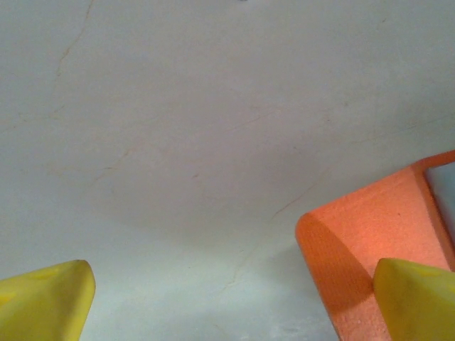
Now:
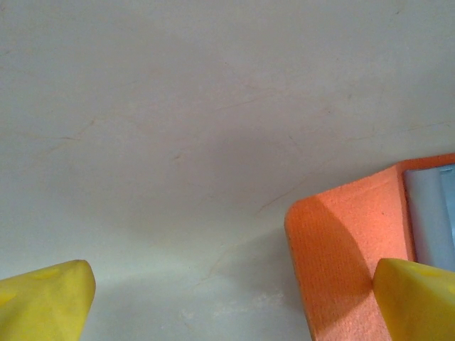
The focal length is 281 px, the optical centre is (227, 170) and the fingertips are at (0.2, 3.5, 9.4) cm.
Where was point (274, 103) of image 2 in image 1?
[276, 118]
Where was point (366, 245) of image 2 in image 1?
[383, 247]
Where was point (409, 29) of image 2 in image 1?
[396, 34]
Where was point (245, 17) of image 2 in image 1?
[243, 49]
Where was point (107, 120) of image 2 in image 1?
[138, 150]
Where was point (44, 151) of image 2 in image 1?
[92, 180]
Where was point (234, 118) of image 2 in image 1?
[242, 136]
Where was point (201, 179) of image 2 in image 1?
[218, 193]
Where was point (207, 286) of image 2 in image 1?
[232, 291]
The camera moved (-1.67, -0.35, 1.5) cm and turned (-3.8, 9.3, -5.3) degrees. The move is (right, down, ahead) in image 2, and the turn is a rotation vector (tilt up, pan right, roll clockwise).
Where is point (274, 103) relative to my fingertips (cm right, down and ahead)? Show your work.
Same point in image 1: (276, 118)
Lens distortion: small
With the camera's turn undone = (276, 118) rotated by (3.8, -9.3, 5.3) degrees = (236, 102)
Parallax in x = 236 - 274 = -38 px
Pixels from centre = 236 - 227 = 9 px
Depth = (focal length * move right - pixels from centre * move ahead) / parallax = (281 * (-1.67) - 9 * 1.5) / (-38) = (-469.27 - 13.5) / (-38) = -482.77 / (-38) = 12.7 cm
Right of the camera = (x - centre x) * depth / focal length = (274 - 227) * 12.7 / 281 = 2.1 cm
Down from the camera = (y - centre y) * depth / focal length = (103 - 170) * 12.7 / 281 = -3.0 cm
From the fingertips = (right, down, depth) - fingertips = (2.1, -3.0, 12.7) - (0.2, 3.5, 9.4) = (1.9, -6.5, 3.3) cm
Between the fingers? no
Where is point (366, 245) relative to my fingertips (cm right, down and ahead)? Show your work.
Same point in image 1: (383, 247)
Lens distortion: small
With the camera's turn undone = (383, 247) rotated by (3.8, -9.3, 5.3) degrees = (320, 234)
Parallax in x = 320 - 366 = -46 px
Pixels from centre = 320 - 227 = 93 px
Depth = (focal length * move right - pixels from centre * move ahead) / parallax = (281 * (-1.67) - 93 * 1.5) / (-46) = (-469.27 - 139.5) / (-46) = -608.77 / (-46) = 13.2 cm
Right of the camera = (x - centre x) * depth / focal length = (366 - 227) * 13.2 / 281 = 6.5 cm
Down from the camera = (y - centre y) * depth / focal length = (245 - 170) * 13.2 / 281 = 3.5 cm
From the fingertips = (right, down, depth) - fingertips = (6.5, 3.5, 13.2) - (0.2, 3.5, 9.4) = (6.3, 0.0, 3.8) cm
Between the fingers? no
